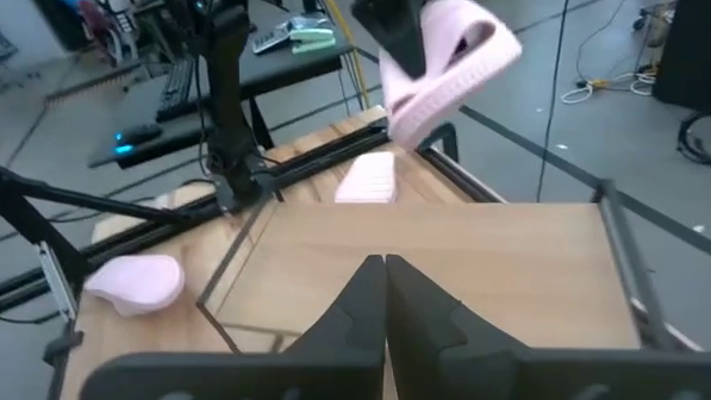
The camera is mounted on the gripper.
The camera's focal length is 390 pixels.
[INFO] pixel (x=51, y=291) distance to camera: 27.3 inches.
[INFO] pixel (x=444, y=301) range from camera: 3.0 inches.
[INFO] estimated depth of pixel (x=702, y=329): 47.6 inches.
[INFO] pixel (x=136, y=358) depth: 1.4 inches.
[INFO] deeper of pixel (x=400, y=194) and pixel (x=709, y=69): Pixel (x=709, y=69).
